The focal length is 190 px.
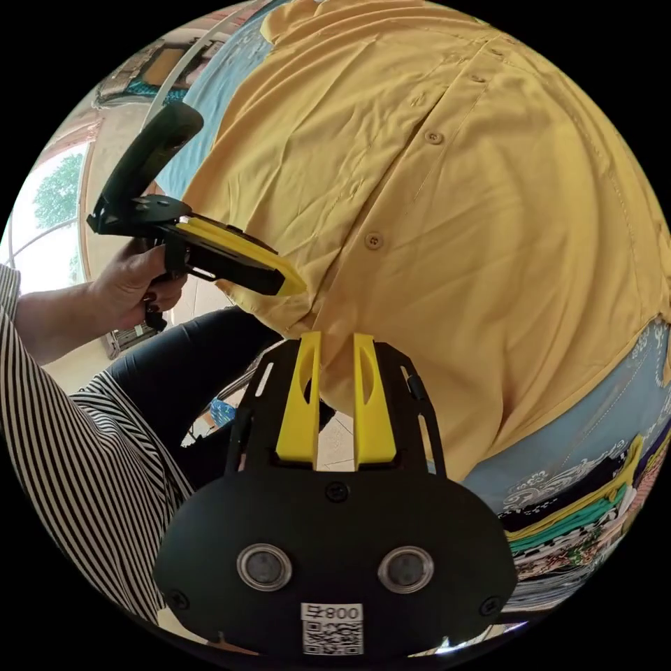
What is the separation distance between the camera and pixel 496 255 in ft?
0.32

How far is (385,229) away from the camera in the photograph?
0.12 meters

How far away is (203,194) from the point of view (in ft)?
0.56

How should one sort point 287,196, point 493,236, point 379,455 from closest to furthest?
point 379,455
point 493,236
point 287,196

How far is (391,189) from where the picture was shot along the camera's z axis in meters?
0.11

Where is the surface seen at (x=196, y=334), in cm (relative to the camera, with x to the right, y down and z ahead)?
(-25.2, -1.5, 29.6)

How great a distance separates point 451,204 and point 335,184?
88 millimetres

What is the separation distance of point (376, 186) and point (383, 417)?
14.7 cm

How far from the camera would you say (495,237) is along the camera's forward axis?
9.5cm

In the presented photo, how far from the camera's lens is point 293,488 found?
0.147ft

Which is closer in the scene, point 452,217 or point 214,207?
point 452,217

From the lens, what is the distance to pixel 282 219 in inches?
5.93

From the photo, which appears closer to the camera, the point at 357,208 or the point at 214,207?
the point at 357,208

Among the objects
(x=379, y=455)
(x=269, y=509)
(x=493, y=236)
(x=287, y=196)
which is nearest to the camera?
(x=269, y=509)

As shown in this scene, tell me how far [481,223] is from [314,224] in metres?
0.13

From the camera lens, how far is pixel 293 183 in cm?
13.3

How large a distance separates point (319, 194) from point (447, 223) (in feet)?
0.33

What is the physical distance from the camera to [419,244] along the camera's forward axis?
11.7 centimetres

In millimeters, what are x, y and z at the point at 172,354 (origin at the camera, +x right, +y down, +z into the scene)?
(-273, 20, 256)

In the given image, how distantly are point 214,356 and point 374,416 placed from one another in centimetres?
33.2

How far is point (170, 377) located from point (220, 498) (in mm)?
312

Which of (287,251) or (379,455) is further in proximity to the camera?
(287,251)

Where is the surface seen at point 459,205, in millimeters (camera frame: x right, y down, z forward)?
(82, -92, 96)
